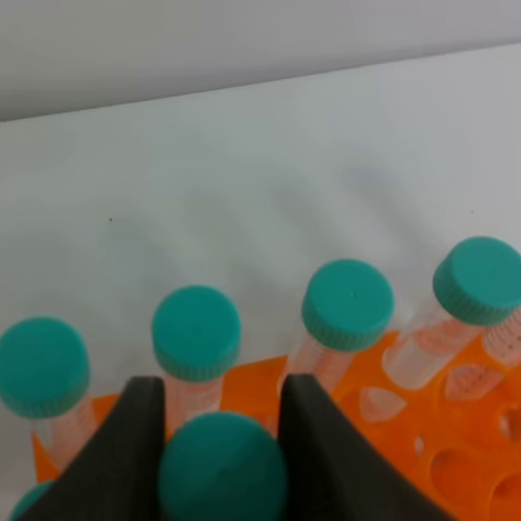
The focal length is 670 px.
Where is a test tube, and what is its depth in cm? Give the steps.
Position in the image: (223, 473)
Opposite edges: (159, 466), (285, 466)
Size in the image = 285 - 159 = 126 px
True size ≈ 1.9 cm
Depth = focal length · true size / size in the image = 670 · 1.9 / 126 = 10.1 cm
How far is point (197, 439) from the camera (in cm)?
10.4
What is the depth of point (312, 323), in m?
0.154
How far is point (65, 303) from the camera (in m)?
0.280
